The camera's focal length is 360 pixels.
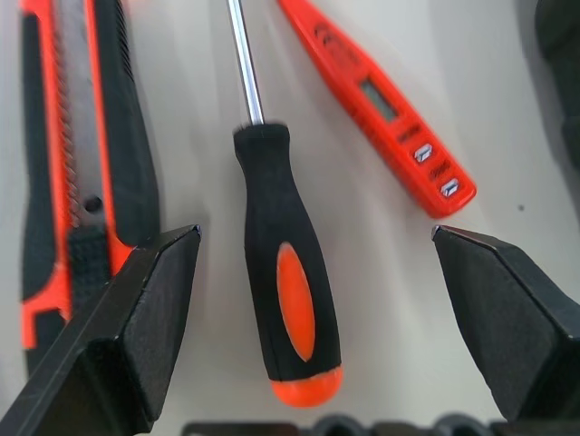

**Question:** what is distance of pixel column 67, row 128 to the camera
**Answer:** 10.8 centimetres

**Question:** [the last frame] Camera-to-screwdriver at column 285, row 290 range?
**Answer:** 10.2 centimetres

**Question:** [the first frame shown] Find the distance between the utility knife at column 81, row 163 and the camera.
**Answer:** 10.7 centimetres

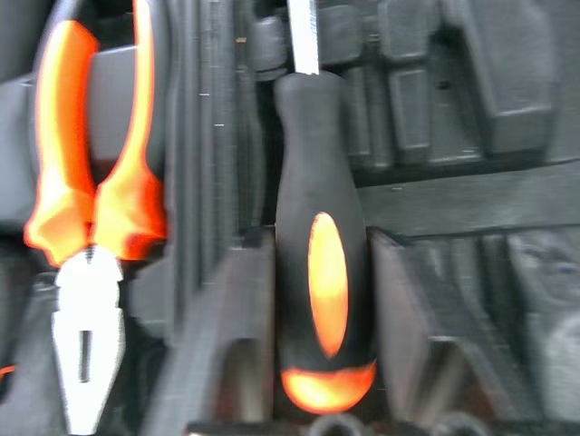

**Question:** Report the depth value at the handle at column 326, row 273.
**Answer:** 7.5 centimetres

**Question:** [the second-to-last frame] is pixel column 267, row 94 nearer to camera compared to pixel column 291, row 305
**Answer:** no

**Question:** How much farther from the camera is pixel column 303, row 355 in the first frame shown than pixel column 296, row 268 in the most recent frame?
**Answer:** 2.3 centimetres

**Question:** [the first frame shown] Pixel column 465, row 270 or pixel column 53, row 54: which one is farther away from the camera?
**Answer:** pixel column 53, row 54

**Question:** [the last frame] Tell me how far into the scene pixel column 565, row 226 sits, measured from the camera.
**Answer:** 9.4 centimetres

